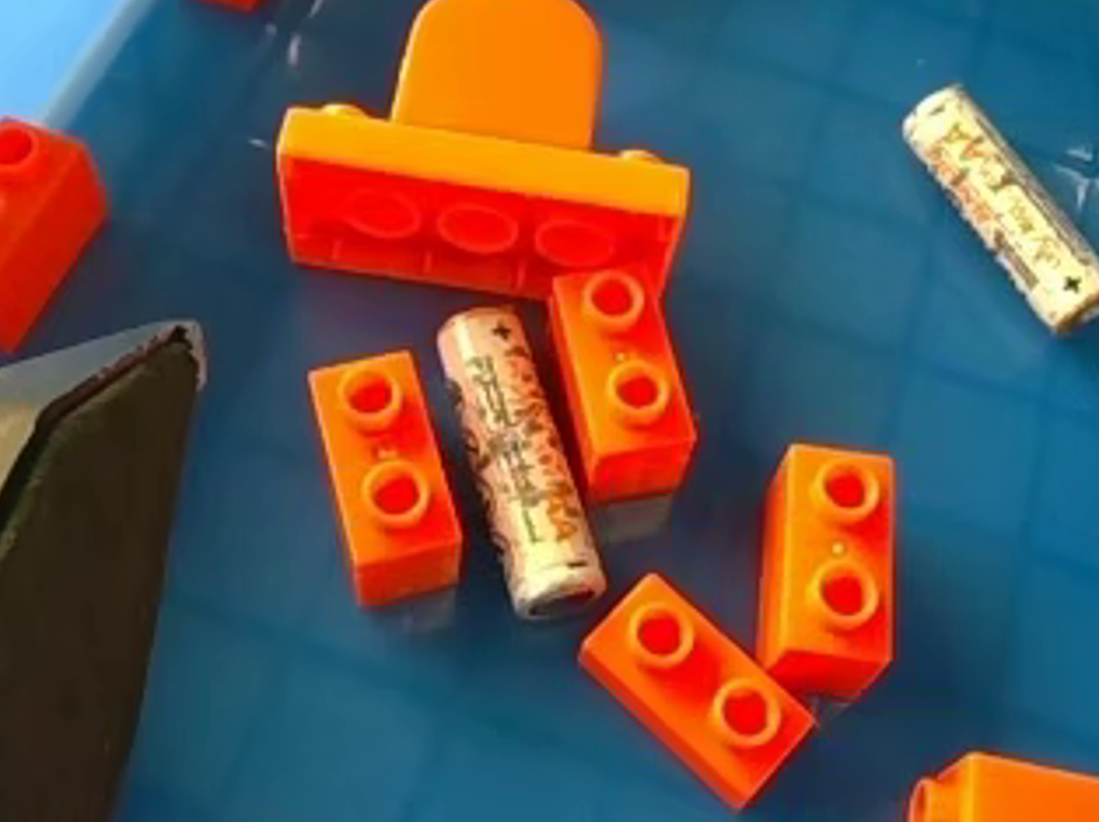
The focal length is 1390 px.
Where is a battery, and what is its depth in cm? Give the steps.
Pixel: (519, 463)
Opposite edges: (471, 314), (565, 610)
Size in pixels = sqrt((565 - 471)**2 + (610 - 314)**2) = 311 px
True size ~ 4.5 cm
Distance = focal length * true size / size in pixels = 1390 * 4.5 / 311 = 20.1 cm
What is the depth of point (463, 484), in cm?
20.1
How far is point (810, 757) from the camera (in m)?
0.19
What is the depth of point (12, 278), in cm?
20.0
